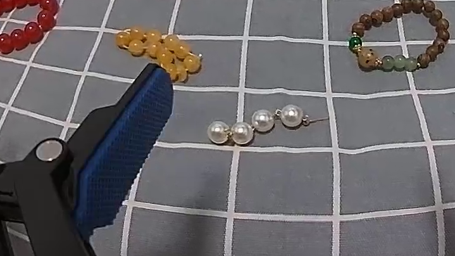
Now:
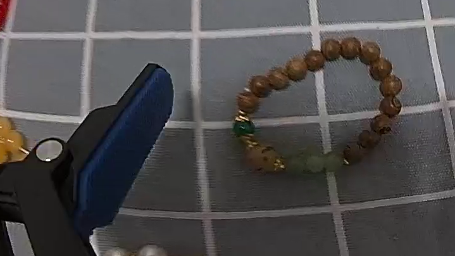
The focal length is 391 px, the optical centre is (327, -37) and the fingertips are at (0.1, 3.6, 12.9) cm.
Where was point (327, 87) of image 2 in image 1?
[404, 26]
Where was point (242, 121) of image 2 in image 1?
[355, 37]
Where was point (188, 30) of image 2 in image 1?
out of view
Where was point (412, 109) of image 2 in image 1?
out of view
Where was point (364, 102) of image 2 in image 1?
[427, 35]
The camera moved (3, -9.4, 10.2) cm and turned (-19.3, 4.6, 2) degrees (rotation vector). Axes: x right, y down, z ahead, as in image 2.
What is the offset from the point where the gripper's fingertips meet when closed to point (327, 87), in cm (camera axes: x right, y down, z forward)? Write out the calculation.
Same point in image 1: (404, 26)
Lens distortion: small
With the camera's turn undone = (404, 26) rotated by (19.3, -4.6, -2) degrees = (372, -109)
Parallax in y = -109 − 87 = -196 px
Pixels from centre = -109 − (-37) = -72 px
Depth = (focal length × move down − pixels from centre × move ahead) / parallax = (391 × (-9.4) − (-72) × 10.2) / (-196) = (-3675.4 − (-734.4)) / (-196) = -2941 / (-196) = 15.0 cm
Right of the camera = (x − centre x) × depth / focal length = (327 − 327) × 15.0 / 391 = 0.0 cm
Down from the camera = (y − centre y) × depth / focal length = (87 − (-37)) × 15.0 / 391 = 4.8 cm
From the fingertips = (right, down, depth) − fingertips = (0.0, 4.8, 15.0) − (0.1, 3.6, 12.9) = (-0.1, 1.2, 2.1) cm
Between the fingers? no
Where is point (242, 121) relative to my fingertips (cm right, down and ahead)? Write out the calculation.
Same point in image 1: (355, 37)
Lens distortion: significant, but it mostly cancels in the depth
With the camera's turn undone = (355, 37) rotated by (19.3, -4.6, -2) degrees = (323, -97)
Parallax in y = -97 − 121 = -218 px
Pixels from centre = -97 − (-37) = -60 px
Depth = (focal length × move down − pixels from centre × move ahead) / parallax = (391 × (-9.4) − (-60) × 10.2) / (-218) = (-3675.4 − (-612)) / (-218) = -3063.4 / (-218) = 14.1 cm
Right of the camera ≈ -3.3 cm
Down from the camera ≈ 6.1 cm
From the fingertips = (right, down, depth) − fingertips = (-3.3, 6.1, 14.1) − (0.1, 3.6, 12.9) = (-3.4, 2.5, 1.2) cm
Between the fingers? no
